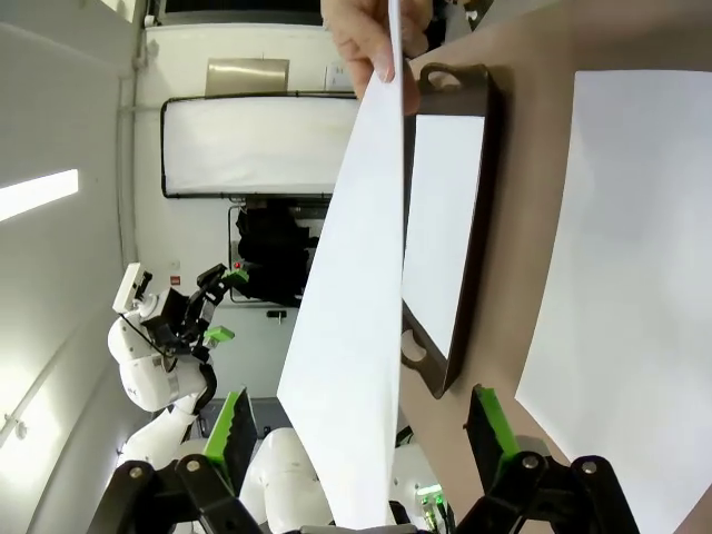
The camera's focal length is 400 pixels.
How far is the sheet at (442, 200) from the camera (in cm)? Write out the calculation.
Actual size ≈ 30.4 cm
Opposite edges: (431, 338), (450, 115)
Size in pixels = √((450 − 431)² + (338 − 115)²) = 224 px
Distance = focal length × actual size ÷ size in pixels = 400 × 30.4 ÷ 224 = 54.3 cm
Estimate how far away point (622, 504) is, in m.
0.070
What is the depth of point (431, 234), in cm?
54.9
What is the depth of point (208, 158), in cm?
371.6
